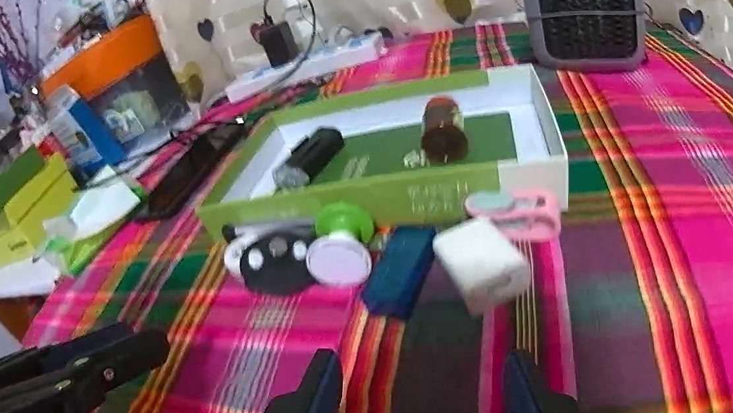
If the photo were read like a map with north at the top, which of the black key fob or the brown bottle at (x=443, y=125) would be further north?
(A) the brown bottle (B) the black key fob
A
Which way should the wrist shift in the image, right or left, to go from hovering above the black-capped bottle at (x=308, y=158) to hovering above the pink clip?
(A) right (B) left
A
If this photo were printed mirror-reversed across a two-page spread, which page would the pink clip be on, right or left?
(A) right (B) left
B
Which side of the photo, bottom or top, should a crop start from so that the pink clip disappears before the brown bottle at (x=443, y=125)?
(A) bottom (B) top
A
